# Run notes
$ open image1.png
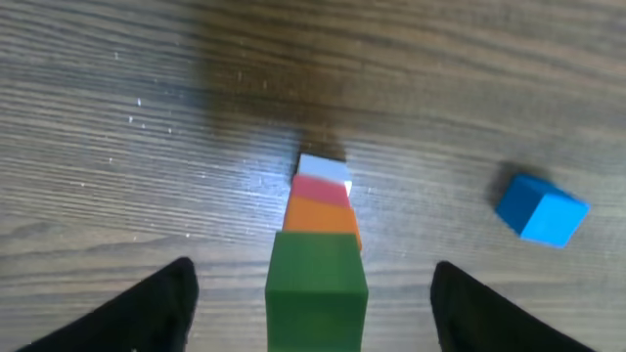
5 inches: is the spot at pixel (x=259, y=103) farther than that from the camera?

Yep.

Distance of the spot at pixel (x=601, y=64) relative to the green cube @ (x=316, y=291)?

Around 7 inches.

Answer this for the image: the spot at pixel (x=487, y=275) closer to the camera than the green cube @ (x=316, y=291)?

Nope.

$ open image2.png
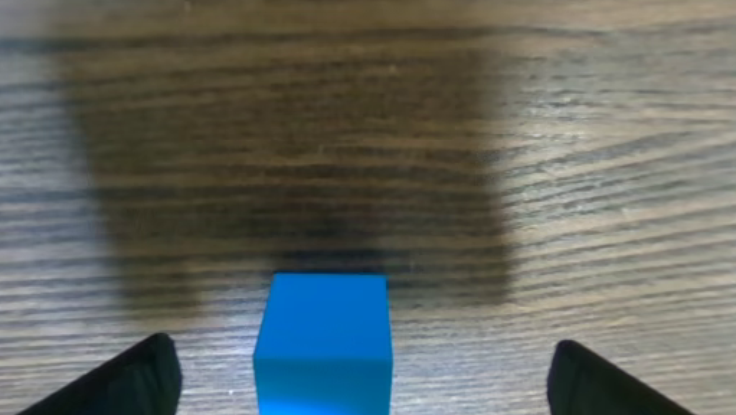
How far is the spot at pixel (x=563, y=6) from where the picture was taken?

Around 3 inches.

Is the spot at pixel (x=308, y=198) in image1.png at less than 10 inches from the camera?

Yep.

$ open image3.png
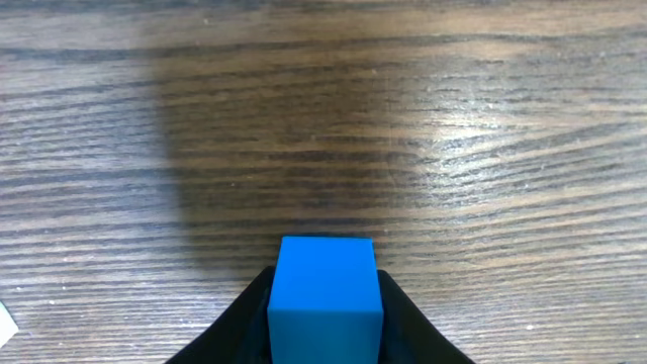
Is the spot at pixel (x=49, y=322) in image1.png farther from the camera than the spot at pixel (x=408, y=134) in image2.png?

Yep.

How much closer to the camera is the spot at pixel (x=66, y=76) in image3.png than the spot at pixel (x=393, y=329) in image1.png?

6 inches.

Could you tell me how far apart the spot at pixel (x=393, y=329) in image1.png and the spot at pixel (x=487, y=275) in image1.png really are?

Around 3 inches.

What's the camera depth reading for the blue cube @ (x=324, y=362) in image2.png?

Around 3 inches.

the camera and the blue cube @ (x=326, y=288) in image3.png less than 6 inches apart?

Yep.

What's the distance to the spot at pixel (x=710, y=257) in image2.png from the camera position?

Around 4 inches.

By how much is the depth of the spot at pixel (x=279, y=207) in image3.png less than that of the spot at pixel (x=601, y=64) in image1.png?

3 inches.

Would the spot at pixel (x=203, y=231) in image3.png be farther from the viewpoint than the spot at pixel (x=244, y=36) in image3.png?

Yep.

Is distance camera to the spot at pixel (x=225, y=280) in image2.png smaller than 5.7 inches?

Yep.

